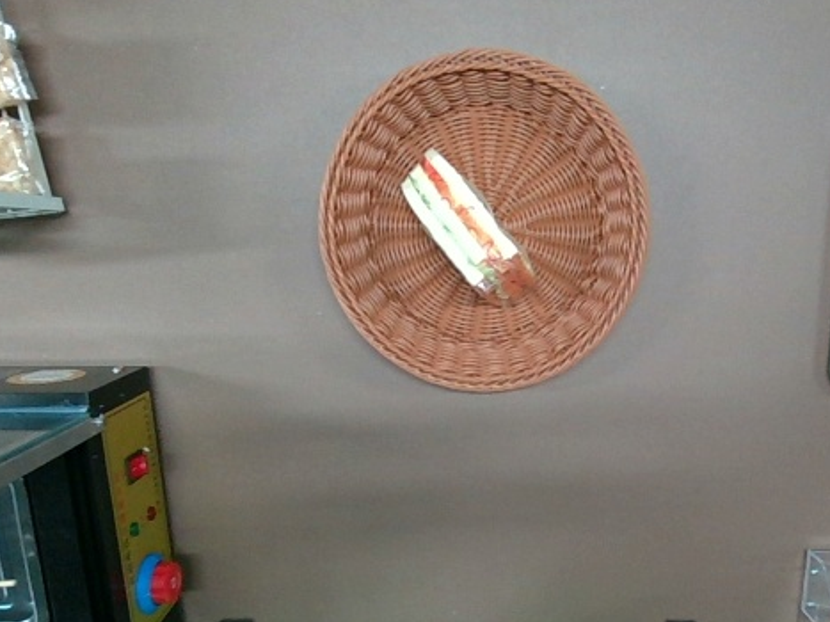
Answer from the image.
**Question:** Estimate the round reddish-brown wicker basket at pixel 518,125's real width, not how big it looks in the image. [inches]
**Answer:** 11.5

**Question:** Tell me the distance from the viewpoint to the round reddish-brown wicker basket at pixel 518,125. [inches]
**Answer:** 24.9

